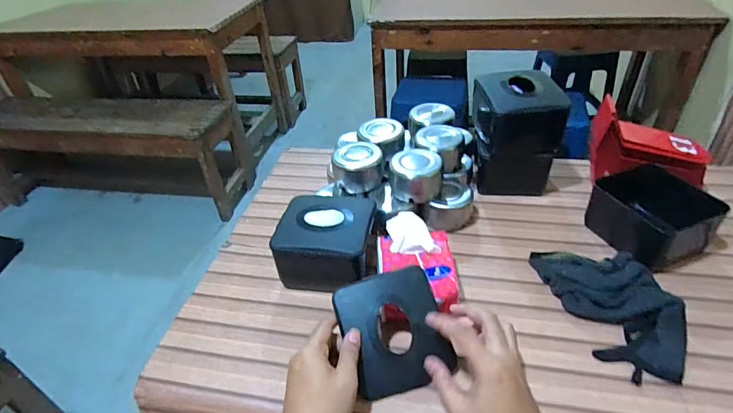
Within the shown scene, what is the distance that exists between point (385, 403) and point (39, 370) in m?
1.598

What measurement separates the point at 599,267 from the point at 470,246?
17.2 centimetres

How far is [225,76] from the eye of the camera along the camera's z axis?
182.1 cm

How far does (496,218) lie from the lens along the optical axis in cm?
67.7

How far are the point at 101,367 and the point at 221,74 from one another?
123.0cm

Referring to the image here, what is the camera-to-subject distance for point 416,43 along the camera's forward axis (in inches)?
65.07

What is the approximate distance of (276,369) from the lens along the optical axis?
0.503 metres

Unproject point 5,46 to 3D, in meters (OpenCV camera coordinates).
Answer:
(-1.791, -0.794, 2.101)

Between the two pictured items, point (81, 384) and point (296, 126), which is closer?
point (81, 384)

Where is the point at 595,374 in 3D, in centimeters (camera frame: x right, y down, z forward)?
(25.4, 18.5, 46.8)

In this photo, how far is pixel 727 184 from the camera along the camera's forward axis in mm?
1248

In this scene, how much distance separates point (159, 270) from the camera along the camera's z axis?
5.998 ft

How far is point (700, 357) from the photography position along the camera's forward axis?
0.480m

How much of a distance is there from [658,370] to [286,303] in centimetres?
44.4

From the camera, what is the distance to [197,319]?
0.565 metres

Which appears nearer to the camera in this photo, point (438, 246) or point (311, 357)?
point (311, 357)

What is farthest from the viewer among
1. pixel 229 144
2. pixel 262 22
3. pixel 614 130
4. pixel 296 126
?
pixel 296 126

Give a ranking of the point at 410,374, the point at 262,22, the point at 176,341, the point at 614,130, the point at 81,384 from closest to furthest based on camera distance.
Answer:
1. the point at 410,374
2. the point at 176,341
3. the point at 614,130
4. the point at 81,384
5. the point at 262,22

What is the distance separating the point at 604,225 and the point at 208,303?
0.590 metres

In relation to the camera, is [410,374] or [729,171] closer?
[410,374]

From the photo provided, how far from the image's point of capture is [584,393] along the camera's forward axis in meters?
0.453

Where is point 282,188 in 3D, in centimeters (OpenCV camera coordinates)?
(-15.6, -3.3, 78.6)

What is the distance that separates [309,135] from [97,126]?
1167 mm
